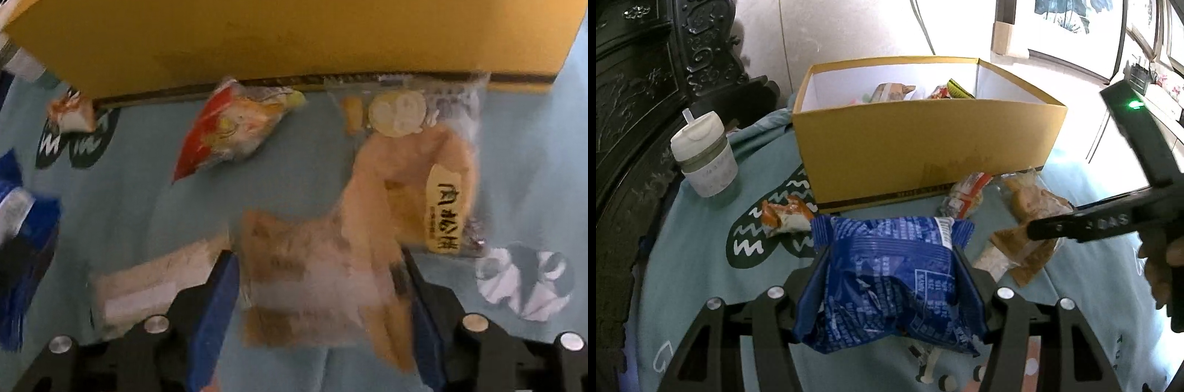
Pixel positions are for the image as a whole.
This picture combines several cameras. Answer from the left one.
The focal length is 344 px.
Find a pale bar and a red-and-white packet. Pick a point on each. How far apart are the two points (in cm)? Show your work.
Pale bar: at (153, 286), depth ≈ 15.4 cm
Red-and-white packet: at (231, 132), depth ≈ 15.5 cm
Difference in the image plane ≈ 8.8 cm
Depth difference = 15.5 − 15.4 = 0.1 cm
Straight-line distance = √(difference in the image plane² + depth difference²) = √(8.8² + 0.1²) = 8.8 cm
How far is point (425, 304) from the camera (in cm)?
8.7
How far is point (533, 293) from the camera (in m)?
0.120
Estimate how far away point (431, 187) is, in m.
0.123
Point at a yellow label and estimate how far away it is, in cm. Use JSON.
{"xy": [433, 185], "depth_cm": 12.2}
